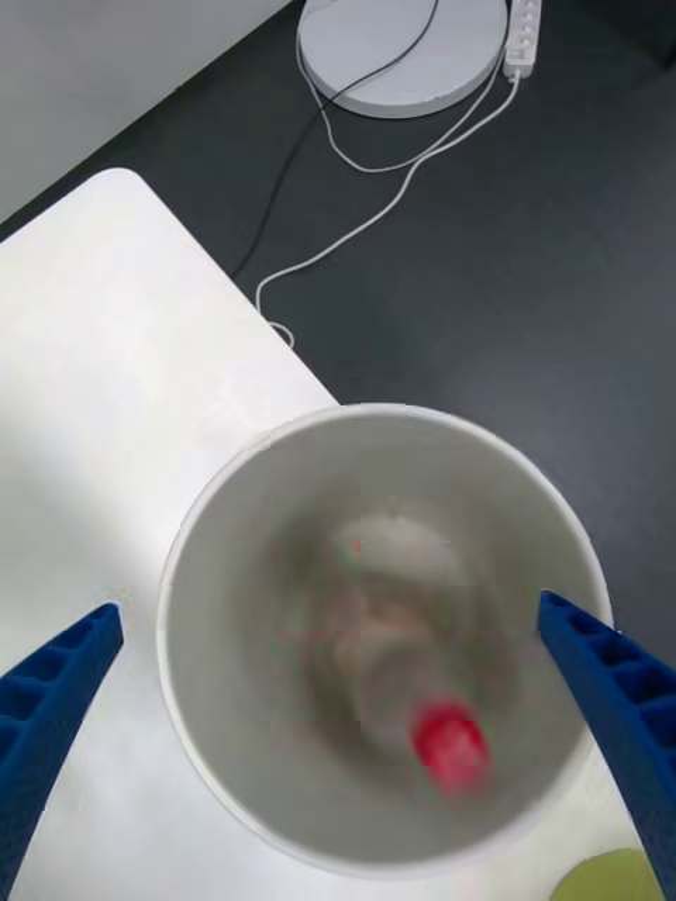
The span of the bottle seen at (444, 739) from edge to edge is 3.1 in.
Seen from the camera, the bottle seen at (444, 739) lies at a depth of 11.9 in.
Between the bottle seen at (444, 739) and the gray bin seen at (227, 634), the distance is 5.3 in.
